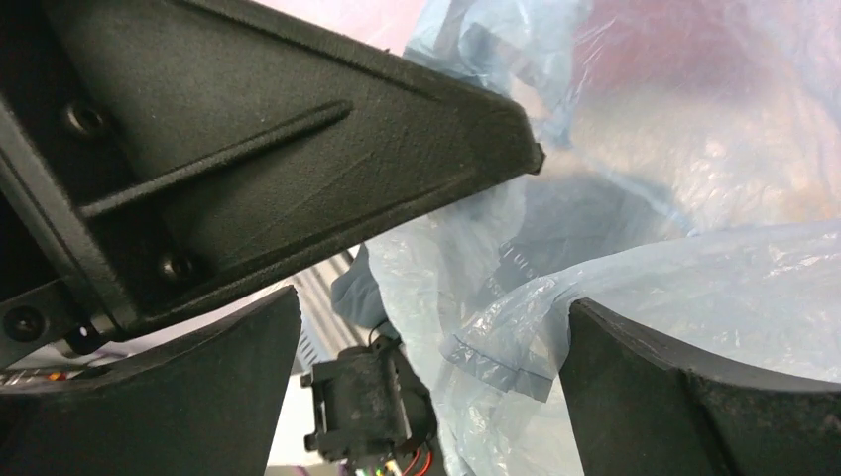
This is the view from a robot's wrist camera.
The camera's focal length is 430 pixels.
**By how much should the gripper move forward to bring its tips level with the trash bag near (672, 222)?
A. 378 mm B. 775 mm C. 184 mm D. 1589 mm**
C

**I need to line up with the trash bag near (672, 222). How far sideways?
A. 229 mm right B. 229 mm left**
A

